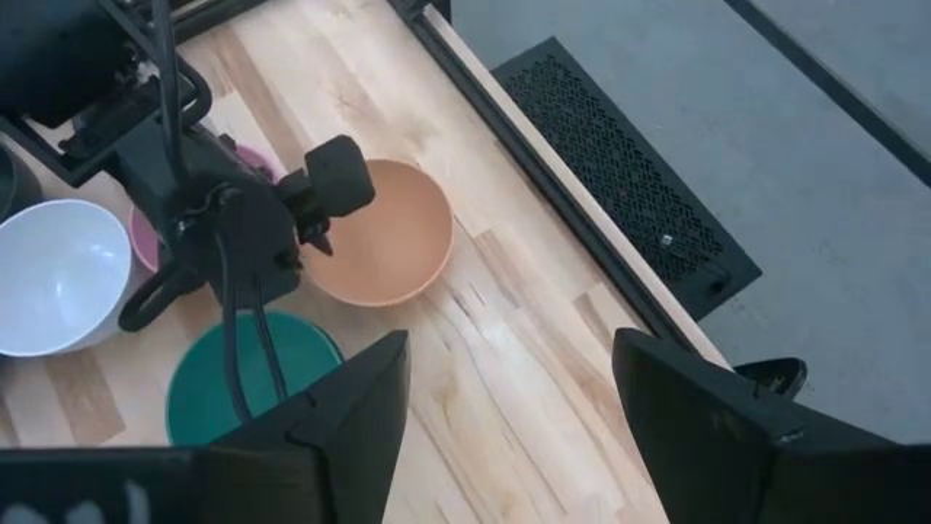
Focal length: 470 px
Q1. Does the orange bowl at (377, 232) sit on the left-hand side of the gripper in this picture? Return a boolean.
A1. True

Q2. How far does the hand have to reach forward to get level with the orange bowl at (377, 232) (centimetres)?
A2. 40.0 cm

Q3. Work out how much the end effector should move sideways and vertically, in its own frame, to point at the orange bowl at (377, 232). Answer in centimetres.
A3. Left 11.0 cm, down 9.3 cm

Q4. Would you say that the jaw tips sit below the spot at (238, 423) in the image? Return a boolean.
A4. False

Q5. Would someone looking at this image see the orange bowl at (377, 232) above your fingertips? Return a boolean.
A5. True

